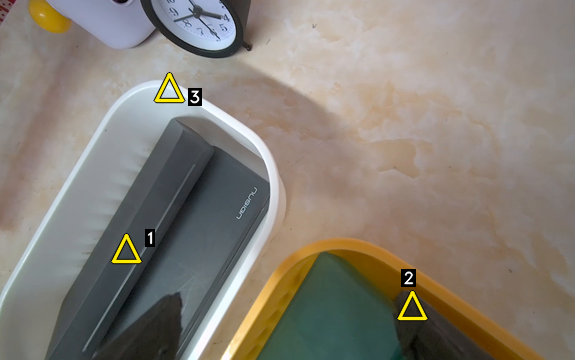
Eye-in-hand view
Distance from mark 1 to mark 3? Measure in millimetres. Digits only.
117
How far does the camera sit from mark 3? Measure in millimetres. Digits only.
173
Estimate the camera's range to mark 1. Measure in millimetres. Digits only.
171
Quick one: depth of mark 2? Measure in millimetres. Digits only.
87
